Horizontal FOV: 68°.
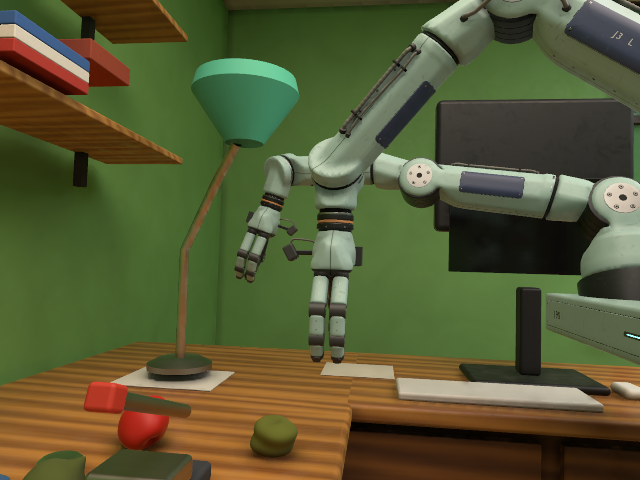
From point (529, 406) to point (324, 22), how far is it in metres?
2.64

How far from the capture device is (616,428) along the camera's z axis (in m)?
1.07

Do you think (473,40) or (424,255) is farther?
(424,255)

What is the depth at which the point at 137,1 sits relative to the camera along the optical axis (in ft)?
4.62

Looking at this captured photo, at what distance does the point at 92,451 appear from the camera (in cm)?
82.1

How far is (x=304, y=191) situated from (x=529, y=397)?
204.6 cm

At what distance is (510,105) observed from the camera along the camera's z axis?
141.6cm

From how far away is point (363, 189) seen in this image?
2949 mm

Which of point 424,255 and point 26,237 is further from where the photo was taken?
point 424,255

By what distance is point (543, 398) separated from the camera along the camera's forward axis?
1158mm

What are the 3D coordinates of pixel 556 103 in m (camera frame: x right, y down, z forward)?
(0.693, -0.400, 1.400)

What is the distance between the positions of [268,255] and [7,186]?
179.7 centimetres

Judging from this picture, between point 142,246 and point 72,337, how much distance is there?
0.55 meters

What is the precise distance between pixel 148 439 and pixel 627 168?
1407 mm

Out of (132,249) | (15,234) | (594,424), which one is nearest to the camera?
(594,424)

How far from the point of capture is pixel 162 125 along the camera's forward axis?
2212mm

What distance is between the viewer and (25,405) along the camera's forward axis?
1060 mm

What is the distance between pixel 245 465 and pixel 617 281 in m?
0.74

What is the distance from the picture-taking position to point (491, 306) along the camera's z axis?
2824 mm

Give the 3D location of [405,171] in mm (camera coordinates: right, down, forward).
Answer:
(197, -158, 1101)

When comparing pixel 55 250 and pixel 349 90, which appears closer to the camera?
pixel 55 250

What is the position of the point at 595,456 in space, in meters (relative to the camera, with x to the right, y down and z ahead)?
(0.646, 0.507, 1.120)

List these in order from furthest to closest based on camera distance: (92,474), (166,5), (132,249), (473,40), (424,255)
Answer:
(424,255)
(166,5)
(132,249)
(473,40)
(92,474)
